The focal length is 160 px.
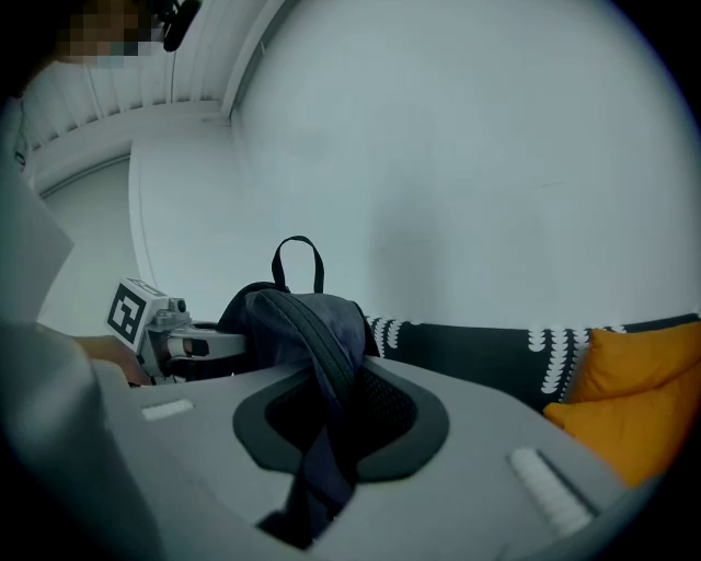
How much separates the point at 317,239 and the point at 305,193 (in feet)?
0.805

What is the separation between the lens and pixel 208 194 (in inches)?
41.44

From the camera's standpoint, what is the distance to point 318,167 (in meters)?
0.654

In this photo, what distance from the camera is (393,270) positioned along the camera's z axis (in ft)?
1.930

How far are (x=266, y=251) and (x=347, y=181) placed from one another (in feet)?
3.316

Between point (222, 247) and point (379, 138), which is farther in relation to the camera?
point (222, 247)

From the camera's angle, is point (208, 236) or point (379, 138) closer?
point (379, 138)

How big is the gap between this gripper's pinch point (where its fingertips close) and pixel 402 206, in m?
0.493

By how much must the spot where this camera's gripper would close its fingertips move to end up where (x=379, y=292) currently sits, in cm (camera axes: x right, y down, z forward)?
(12.7, 0.7, 56.4)

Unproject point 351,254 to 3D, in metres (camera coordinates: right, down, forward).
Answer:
(0.003, -0.096, 0.699)

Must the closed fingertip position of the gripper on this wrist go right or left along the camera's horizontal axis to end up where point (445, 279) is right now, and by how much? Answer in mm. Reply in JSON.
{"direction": "right", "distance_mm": 298}

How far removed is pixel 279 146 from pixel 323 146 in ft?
1.344

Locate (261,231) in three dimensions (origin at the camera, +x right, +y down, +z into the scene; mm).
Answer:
(-741, -379, 1256)

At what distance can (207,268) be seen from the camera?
1.047 metres

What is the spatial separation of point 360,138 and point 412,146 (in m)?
0.199

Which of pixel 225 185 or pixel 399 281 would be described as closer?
pixel 399 281

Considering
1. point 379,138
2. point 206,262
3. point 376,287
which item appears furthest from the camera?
point 206,262

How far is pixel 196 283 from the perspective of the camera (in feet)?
3.251

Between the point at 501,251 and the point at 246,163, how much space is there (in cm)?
174.4

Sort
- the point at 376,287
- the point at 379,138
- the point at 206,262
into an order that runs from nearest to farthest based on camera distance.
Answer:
1. the point at 379,138
2. the point at 376,287
3. the point at 206,262

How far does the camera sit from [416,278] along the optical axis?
535 millimetres

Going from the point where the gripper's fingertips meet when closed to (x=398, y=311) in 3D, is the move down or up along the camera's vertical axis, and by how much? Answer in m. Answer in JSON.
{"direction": "down", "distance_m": 0.084}

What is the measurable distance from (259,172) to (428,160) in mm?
1207

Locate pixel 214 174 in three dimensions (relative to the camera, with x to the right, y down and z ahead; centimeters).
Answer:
(-119.8, -90.3, 107.1)

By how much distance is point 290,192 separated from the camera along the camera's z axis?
84.3 centimetres

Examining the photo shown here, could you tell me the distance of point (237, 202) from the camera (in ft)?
3.945

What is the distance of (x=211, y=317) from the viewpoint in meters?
1.030
